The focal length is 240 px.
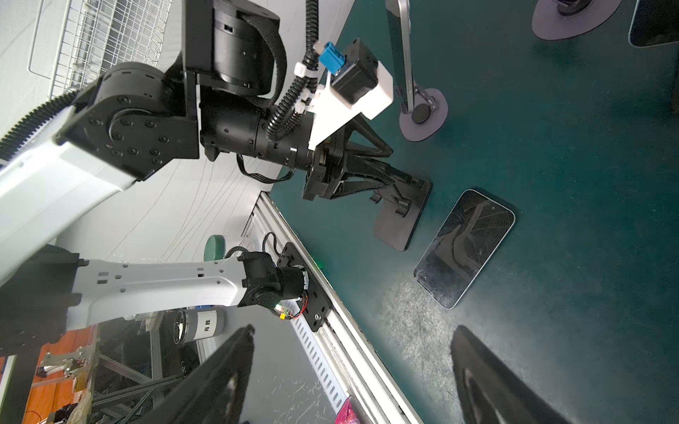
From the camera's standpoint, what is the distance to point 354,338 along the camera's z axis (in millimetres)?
413

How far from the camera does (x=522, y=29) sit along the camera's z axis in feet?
1.067

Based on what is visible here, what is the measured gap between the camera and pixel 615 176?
0.243 metres

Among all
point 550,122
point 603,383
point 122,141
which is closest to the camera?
point 122,141

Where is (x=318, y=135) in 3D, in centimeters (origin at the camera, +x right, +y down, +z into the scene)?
(-3.1, -6.1, 22.5)

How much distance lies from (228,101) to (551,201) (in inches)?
14.12

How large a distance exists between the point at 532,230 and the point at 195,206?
729mm

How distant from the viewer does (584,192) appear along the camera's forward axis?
0.256 meters

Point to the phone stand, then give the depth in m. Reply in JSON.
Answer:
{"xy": [399, 223], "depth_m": 0.395}

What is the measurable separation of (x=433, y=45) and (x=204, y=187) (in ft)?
2.013

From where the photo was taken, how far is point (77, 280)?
0.275 metres

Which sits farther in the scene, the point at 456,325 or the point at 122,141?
the point at 456,325

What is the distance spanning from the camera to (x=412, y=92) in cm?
31.5

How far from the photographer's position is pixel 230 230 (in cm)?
73.7

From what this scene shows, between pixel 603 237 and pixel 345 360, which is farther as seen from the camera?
pixel 345 360

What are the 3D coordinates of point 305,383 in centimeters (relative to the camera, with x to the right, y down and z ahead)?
(-9.1, 33.0, 46.7)

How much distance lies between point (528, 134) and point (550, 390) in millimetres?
270

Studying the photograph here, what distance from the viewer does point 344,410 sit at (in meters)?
0.381
